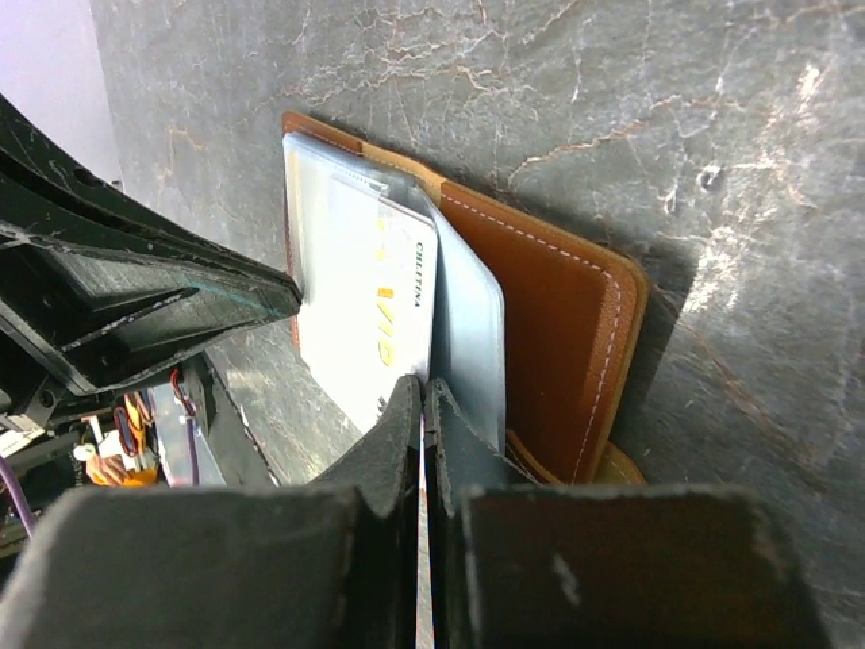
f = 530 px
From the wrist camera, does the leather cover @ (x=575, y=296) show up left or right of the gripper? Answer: right
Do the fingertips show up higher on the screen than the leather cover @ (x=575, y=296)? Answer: no
